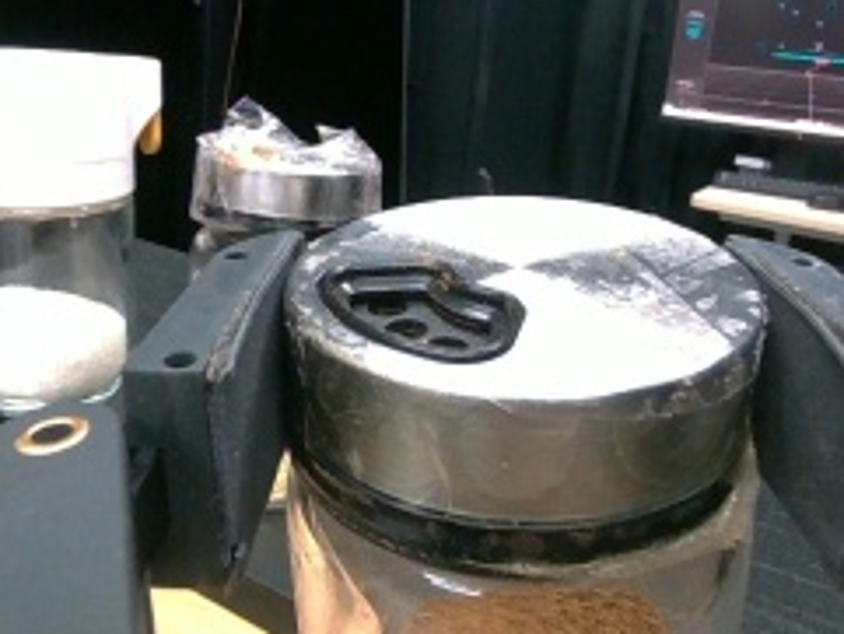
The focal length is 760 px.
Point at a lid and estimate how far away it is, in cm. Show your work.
Location: (43, 113)
Endpoints: (40, 206), (49, 52)
Size in pixels = sqrt((49 - 40)**2 + (206 - 52)**2) = 154 px
Real size ~ 5.0 cm
Depth = focal length * real size / size in pixels = 760 * 5.0 / 154 = 24.7 cm
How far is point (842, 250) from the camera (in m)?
1.710
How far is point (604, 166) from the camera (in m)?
2.156
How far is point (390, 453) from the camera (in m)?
0.065
